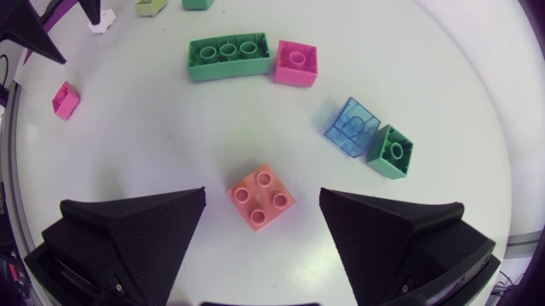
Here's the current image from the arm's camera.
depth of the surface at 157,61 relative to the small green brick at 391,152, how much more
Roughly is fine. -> 29 mm more distance.
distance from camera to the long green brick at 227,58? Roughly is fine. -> The long green brick at 227,58 sits about 137 mm away.
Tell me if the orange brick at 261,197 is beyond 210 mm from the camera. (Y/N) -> N
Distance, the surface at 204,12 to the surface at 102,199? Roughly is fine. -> It comes to 217 mm.
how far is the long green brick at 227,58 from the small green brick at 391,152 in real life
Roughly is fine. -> Roughly 144 mm.
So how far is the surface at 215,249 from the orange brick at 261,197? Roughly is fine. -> Estimated: 53 mm.
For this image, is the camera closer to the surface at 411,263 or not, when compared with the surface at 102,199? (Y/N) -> Y
